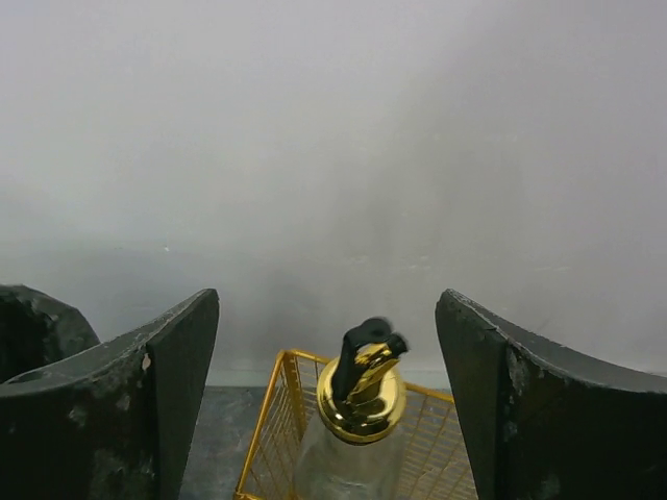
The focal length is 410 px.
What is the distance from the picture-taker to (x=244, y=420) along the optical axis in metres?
0.45

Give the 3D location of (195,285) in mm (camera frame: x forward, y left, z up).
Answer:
(404, 135, -35)

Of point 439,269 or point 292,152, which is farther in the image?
point 439,269

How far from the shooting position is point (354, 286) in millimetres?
399

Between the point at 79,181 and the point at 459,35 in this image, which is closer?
the point at 459,35

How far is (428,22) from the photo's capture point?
0.23 meters

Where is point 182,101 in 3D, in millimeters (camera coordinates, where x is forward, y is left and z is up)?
(271, 99, 100)

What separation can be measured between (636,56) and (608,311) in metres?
0.27

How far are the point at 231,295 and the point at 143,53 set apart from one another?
0.765 feet

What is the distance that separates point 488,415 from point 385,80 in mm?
214

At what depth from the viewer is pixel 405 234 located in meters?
0.35

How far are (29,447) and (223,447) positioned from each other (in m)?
0.42

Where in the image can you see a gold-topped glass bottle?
[362,401]

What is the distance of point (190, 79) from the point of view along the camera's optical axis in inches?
10.24

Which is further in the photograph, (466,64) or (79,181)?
(79,181)

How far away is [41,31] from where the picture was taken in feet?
0.80

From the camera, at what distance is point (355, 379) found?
0.444 ft

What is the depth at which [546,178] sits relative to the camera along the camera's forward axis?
30.3cm
